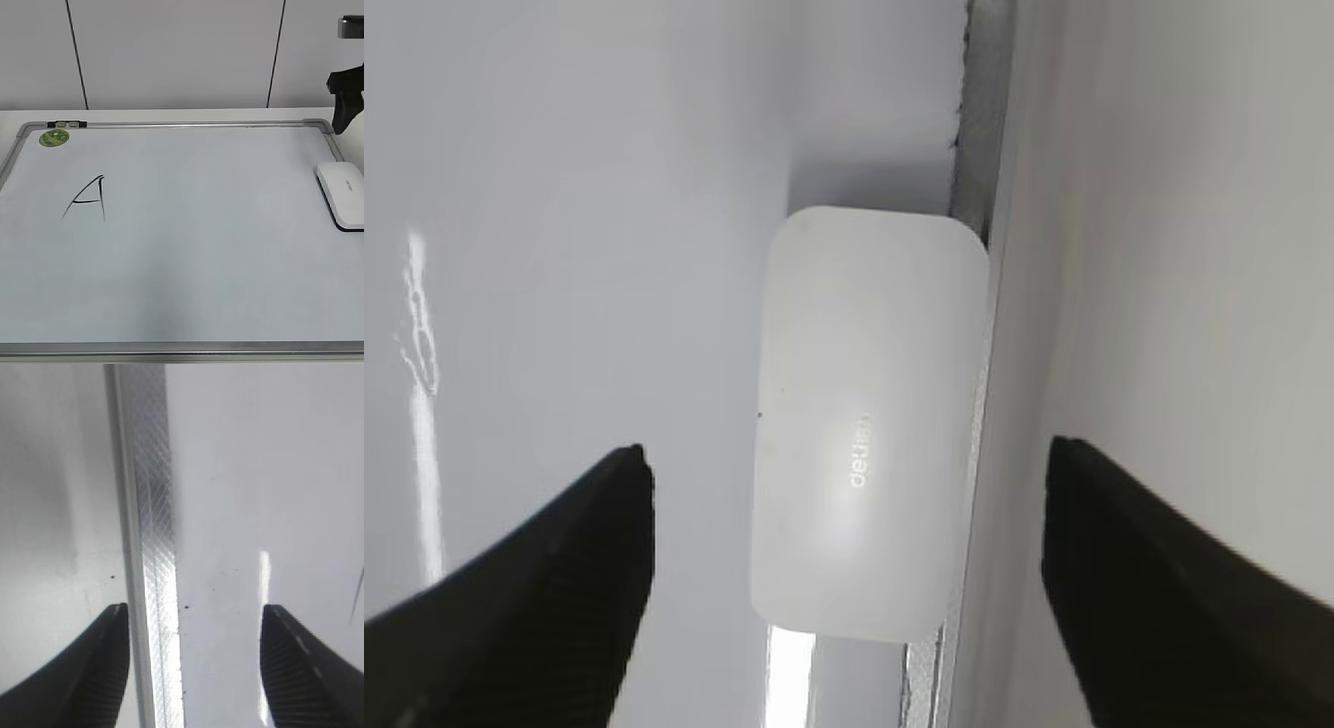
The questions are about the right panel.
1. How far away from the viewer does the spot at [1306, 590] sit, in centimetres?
24.5 cm.
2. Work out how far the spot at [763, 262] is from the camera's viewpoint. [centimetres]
Maybe 23.3 cm.
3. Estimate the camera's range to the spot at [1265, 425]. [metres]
Somewhere near 0.235 m.
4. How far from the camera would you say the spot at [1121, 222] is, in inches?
Maybe 8.9 in.
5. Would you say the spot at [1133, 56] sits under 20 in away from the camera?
yes
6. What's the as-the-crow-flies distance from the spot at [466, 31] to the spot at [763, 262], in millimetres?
Close to 112 mm.
